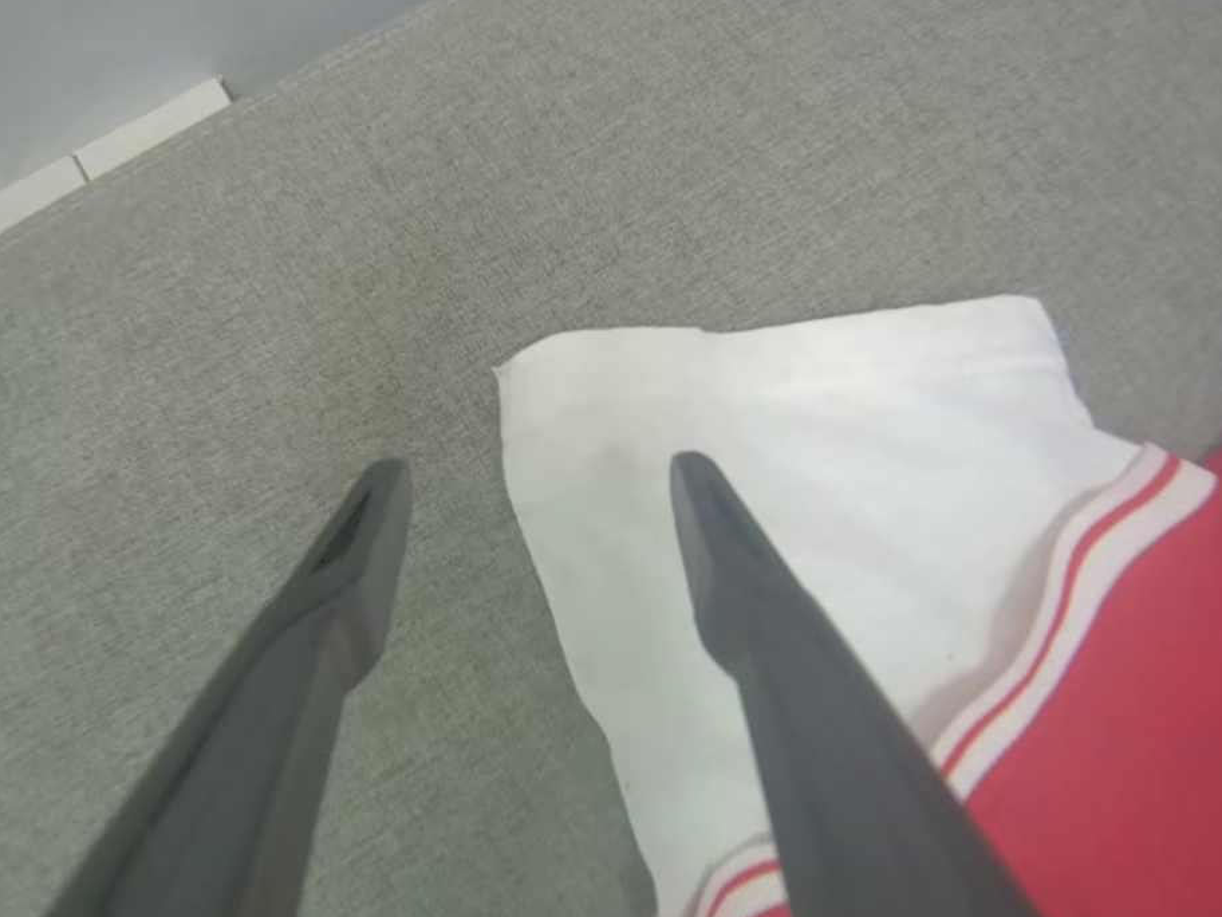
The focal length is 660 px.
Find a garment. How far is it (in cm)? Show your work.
Location: (906, 445)
Endpoints: (564, 649), (1131, 445)
Size in pixels = √((1131 − 564)² + (649 − 445)²) = 603 px
Physical size ≈ 14.0 cm
Distance from the camera = focal length × physical size ÷ size in pixels = 660 × 14.0 ÷ 603 = 15.3 cm
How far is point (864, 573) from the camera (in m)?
0.14
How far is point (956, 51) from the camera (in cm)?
16.7
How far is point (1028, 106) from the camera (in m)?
0.17
